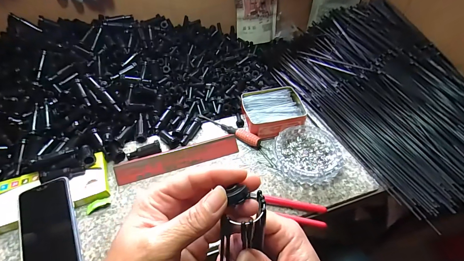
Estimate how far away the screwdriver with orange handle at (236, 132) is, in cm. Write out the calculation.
Edge pixels: (199, 114), (259, 148)
True size: about 14.4 cm
Apparent size = sqrt((259 - 199)^2 + (148 - 114)^2) = 69 px
Focal length: about 250 px
Distance from the camera = focal length * true size / apparent size = 250 * 14.4 / 69 = 52.2 cm
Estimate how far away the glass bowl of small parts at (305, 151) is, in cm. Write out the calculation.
Edge pixels: (274, 154), (342, 154)
True size: about 12.9 cm
Apparent size = 342 - 274 = 68 px
Distance from the camera = focal length * true size / apparent size = 250 * 12.9 / 68 = 47.4 cm
